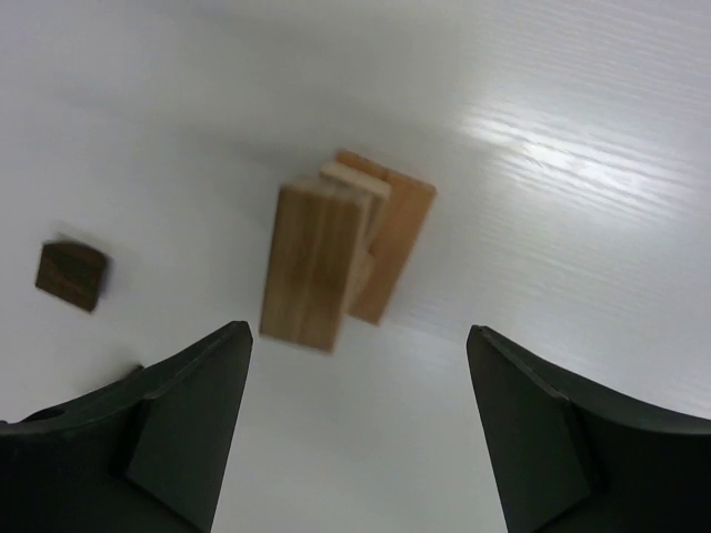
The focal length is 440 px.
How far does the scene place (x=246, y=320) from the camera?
0.250 meters

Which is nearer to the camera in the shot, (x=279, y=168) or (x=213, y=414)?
(x=213, y=414)

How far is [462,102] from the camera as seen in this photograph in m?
0.197

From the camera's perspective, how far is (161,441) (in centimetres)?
8.5

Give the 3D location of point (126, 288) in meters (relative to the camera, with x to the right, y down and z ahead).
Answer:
(-0.139, 0.010, 0.254)

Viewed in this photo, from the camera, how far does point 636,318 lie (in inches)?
8.57

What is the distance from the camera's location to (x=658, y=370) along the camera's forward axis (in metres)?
0.225

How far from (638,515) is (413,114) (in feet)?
0.580

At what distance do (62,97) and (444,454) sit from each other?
287 millimetres

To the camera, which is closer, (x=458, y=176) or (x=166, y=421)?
(x=166, y=421)

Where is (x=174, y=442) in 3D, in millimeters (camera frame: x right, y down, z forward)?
(-40, 36, 91)

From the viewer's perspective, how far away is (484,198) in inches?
8.23

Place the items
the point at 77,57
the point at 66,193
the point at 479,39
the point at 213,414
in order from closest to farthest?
the point at 213,414
the point at 479,39
the point at 77,57
the point at 66,193

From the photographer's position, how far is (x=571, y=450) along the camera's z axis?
7.5cm

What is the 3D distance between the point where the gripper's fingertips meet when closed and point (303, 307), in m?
0.024

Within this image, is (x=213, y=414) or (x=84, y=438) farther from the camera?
(x=213, y=414)

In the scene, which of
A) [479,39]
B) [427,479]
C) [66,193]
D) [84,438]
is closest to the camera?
[84,438]

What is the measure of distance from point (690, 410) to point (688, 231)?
100 millimetres

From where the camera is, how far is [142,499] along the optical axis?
7.8 cm

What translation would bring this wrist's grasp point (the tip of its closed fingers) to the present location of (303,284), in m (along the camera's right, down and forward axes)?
(-0.019, -0.017, 0.008)

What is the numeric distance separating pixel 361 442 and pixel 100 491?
21.7 cm

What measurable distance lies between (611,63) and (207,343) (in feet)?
0.637

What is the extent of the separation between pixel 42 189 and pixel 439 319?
230 mm

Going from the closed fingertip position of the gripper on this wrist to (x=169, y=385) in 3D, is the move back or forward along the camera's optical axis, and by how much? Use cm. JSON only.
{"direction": "back", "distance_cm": 5.9}

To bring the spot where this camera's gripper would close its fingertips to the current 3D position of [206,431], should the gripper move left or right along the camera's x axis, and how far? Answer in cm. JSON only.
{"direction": "left", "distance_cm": 3.6}

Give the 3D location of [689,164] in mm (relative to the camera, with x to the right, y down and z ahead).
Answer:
(145, -48, 192)

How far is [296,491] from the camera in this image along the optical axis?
287mm
